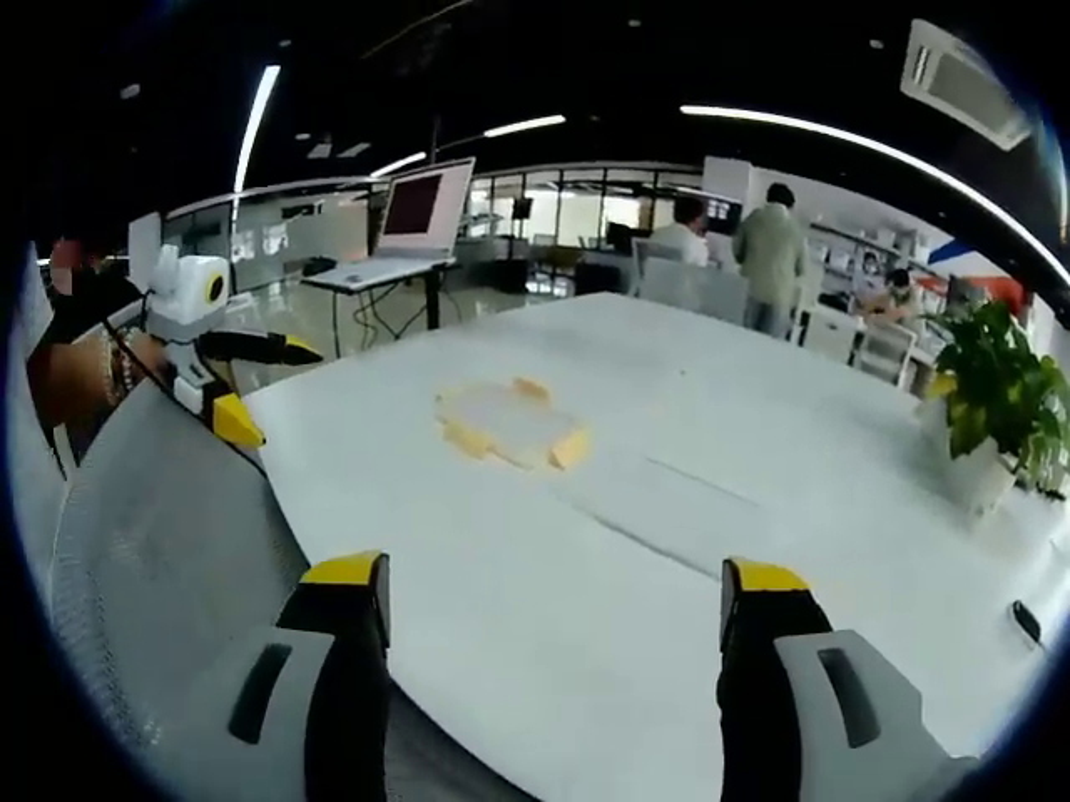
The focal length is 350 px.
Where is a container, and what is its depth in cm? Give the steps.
Location: (510, 423)
Edge pixels: (442, 424), (584, 424)
Size in pixels = 584 - 442 = 142 px
True size: about 17.0 cm
Distance from the camera = focal length * true size / size in pixels = 350 * 17.0 / 142 = 41.9 cm
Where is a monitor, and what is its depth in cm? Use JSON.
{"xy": [420, 206], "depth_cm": 74.4}
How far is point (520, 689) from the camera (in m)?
0.158
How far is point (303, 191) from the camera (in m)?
3.483
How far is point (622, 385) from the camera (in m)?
0.536
